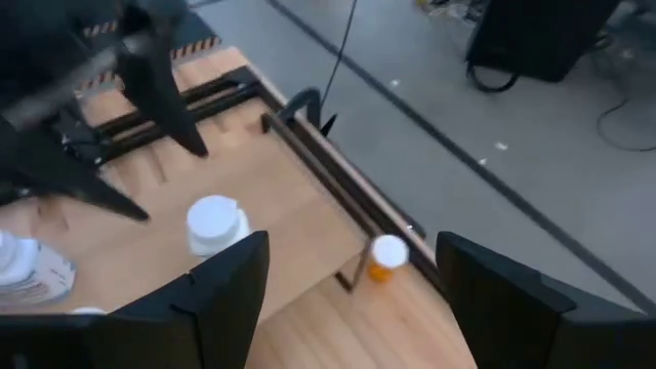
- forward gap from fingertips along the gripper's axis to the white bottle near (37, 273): 5 inches
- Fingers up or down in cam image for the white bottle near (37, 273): down
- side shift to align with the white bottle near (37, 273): 10 inches to the left
